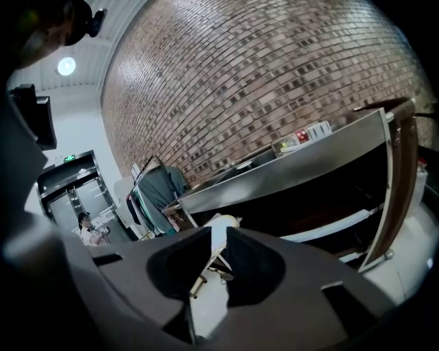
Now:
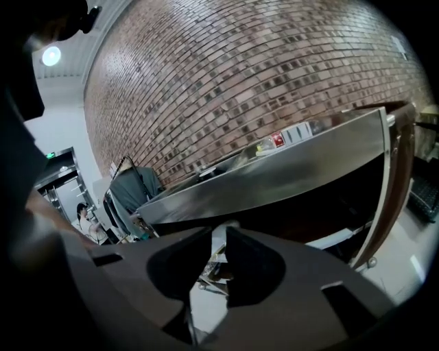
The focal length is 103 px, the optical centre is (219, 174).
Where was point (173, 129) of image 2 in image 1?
[200, 130]
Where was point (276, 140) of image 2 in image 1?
[299, 137]
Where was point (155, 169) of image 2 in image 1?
[180, 168]
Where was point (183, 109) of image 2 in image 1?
[209, 111]
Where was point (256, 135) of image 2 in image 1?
[280, 133]
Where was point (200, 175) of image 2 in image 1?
[237, 168]
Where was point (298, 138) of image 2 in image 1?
[321, 135]
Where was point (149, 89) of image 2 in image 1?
[173, 93]
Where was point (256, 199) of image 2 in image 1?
[298, 178]
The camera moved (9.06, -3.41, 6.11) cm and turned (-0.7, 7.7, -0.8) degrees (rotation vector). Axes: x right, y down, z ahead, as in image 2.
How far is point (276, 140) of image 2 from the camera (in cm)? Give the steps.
Match in image 1: (299, 137)
Lens distortion: too large to triangulate
Depth ~ 42.7 cm
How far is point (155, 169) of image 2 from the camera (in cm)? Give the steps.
Match in image 1: (180, 168)
Lens distortion: too large to triangulate
Depth ~ 94.7 cm
